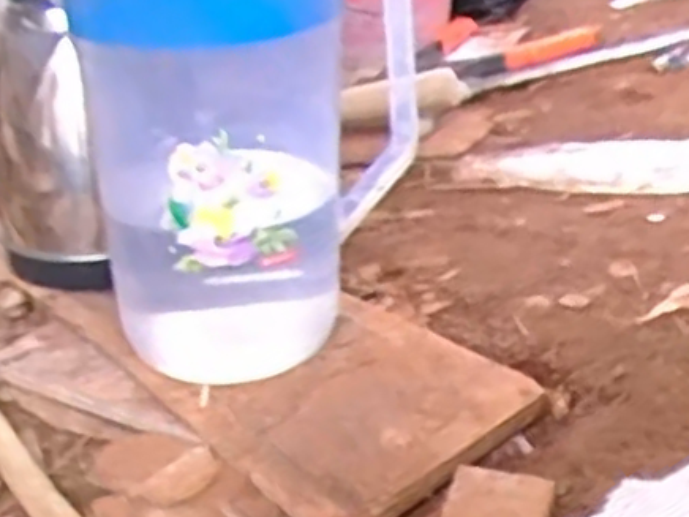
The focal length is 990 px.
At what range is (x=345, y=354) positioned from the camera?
627 millimetres

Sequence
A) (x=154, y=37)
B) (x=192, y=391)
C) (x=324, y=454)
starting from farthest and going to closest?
1. (x=192, y=391)
2. (x=324, y=454)
3. (x=154, y=37)

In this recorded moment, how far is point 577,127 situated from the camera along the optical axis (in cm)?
88.2

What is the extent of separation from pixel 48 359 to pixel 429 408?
0.838 feet

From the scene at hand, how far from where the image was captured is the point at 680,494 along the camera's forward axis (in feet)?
0.914

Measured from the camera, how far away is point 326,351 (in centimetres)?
62.9

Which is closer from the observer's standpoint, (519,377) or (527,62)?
(519,377)

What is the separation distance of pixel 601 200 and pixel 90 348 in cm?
39.9

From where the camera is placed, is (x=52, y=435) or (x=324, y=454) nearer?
(x=324, y=454)

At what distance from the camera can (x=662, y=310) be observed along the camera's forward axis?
2.092ft

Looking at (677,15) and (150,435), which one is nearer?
(150,435)

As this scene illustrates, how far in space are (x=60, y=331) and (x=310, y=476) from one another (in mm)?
243

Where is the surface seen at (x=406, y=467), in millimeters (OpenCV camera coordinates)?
(33, 109, 520)

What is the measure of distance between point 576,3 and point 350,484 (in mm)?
825

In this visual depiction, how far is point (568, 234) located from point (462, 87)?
256 mm

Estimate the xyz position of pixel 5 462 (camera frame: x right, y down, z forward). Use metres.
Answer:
(-0.192, 0.116, 0.562)

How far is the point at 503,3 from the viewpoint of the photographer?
1.179 m

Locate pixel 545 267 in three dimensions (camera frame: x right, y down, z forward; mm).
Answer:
(142, 7, 697)

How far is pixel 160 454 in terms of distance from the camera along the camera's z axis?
564 millimetres

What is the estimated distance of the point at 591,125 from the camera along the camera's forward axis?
2.876ft

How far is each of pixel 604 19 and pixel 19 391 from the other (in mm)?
783

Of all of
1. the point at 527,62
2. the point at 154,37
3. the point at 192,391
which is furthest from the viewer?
the point at 527,62

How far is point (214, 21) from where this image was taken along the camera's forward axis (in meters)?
0.477
